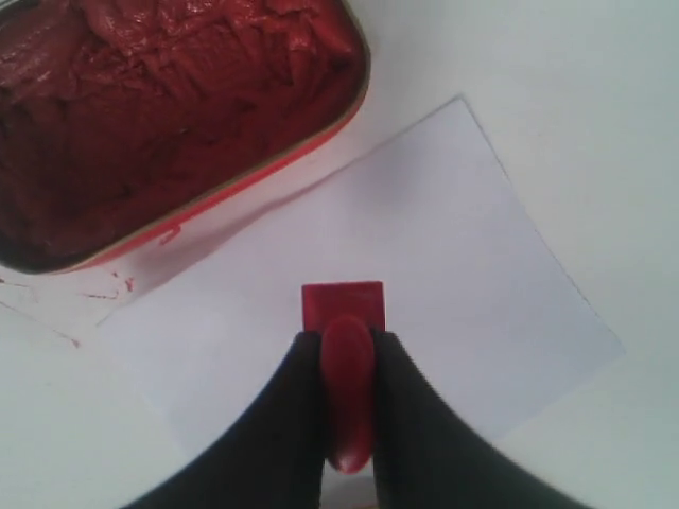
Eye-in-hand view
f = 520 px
The 3D distance between the red stamp @ x=342, y=308 and the white paper @ x=446, y=244 comes to 7 cm.
The red stamp @ x=342, y=308 appears at a camera distance of 13 cm.
The picture puts pixel x=566, y=444 at a depth of 18 cm.
Measured point to point, pixel x=292, y=353 and the ink tin @ x=160, y=106 are 11 cm apart.
Seen from the camera, the white paper @ x=446, y=244 lies at a depth of 18 cm.
The distance between the lens and pixel x=658, y=383 is 18 cm.
The camera is separated from the ink tin @ x=160, y=106 by 18 cm.
